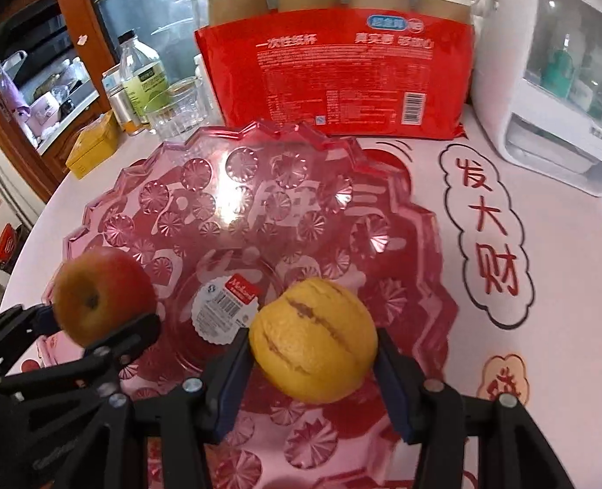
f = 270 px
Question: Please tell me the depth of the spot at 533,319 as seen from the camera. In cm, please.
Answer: That's 14.6 cm.

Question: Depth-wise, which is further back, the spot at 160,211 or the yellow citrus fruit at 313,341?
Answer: The spot at 160,211 lies farther out.

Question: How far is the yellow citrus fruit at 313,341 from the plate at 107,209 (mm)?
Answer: Roughly 213 mm in a straight line.

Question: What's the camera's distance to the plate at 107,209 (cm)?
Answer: Depth: 18.8 cm.

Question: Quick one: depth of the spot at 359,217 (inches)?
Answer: It's 6.6 in away.

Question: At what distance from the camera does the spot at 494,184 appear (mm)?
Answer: 227 mm.

